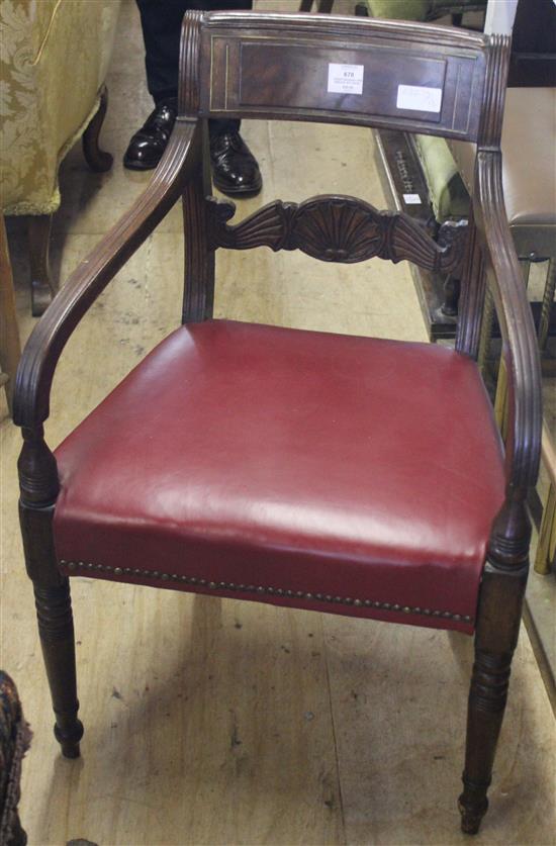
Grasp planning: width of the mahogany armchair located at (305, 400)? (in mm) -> 607 mm wide.
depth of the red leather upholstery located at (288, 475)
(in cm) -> About 206.7 cm from the camera.
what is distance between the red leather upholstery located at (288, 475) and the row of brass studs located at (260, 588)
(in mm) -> approx 134 mm
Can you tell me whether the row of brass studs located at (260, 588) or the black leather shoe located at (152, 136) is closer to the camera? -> The row of brass studs sits closer.
